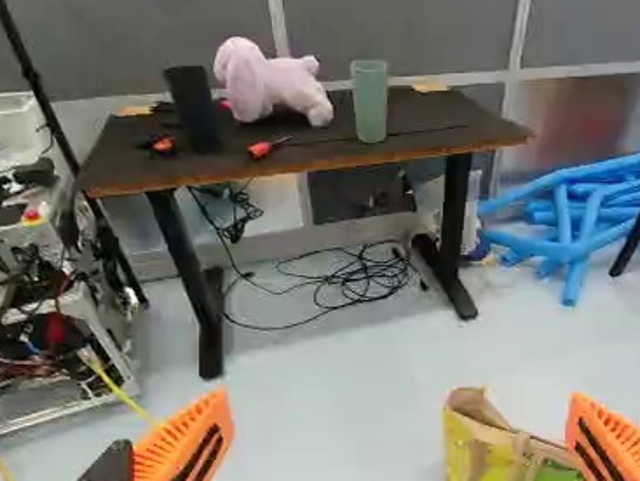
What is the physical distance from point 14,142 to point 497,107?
4.775 feet

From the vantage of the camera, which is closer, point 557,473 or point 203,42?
point 557,473

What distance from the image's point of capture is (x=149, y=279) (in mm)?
1827

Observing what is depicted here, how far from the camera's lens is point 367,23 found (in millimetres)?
1390

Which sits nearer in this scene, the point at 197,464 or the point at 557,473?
the point at 197,464

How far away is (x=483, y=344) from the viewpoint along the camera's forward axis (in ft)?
4.29

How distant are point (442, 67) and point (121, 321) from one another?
1329 mm

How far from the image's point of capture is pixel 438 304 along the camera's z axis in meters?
1.52

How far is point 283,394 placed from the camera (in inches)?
48.75

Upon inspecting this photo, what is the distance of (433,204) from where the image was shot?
5.570ft

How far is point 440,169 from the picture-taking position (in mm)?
1622

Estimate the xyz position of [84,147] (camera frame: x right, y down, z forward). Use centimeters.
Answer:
(-68.7, -26.2, 146.7)

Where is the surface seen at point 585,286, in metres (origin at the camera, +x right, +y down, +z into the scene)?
(1.049, 0.170, 1.498)

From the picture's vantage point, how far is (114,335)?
1288 millimetres

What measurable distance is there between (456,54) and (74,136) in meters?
1.21

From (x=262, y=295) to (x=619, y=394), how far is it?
129.6 centimetres

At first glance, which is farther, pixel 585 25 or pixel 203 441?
pixel 585 25
